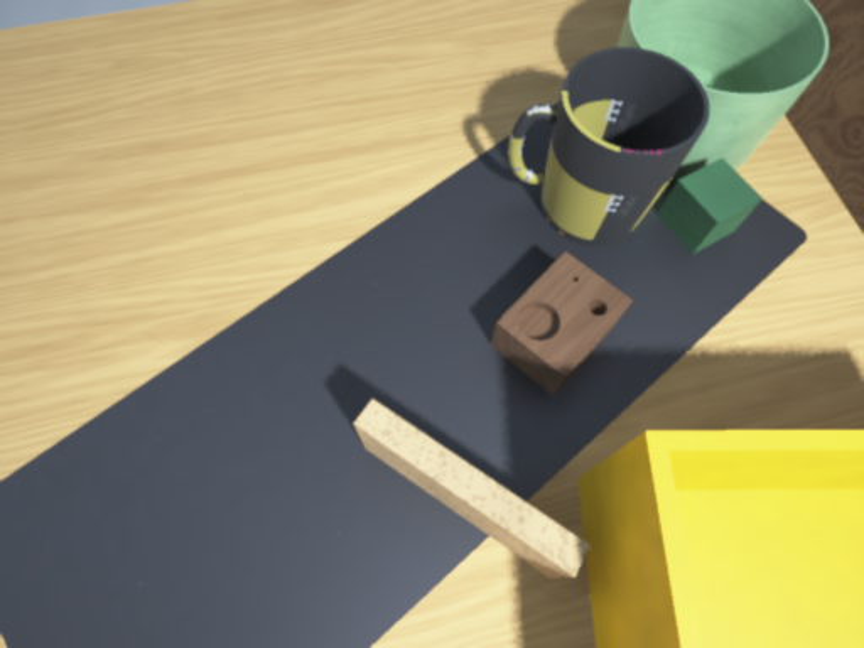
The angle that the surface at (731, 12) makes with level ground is 89 degrees.
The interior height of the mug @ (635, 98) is 0.105 m.
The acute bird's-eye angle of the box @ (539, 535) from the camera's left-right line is 34 degrees.
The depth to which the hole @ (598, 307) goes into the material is 0.013 m.
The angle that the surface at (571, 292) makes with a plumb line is 90 degrees.
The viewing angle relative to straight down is 25 degrees.
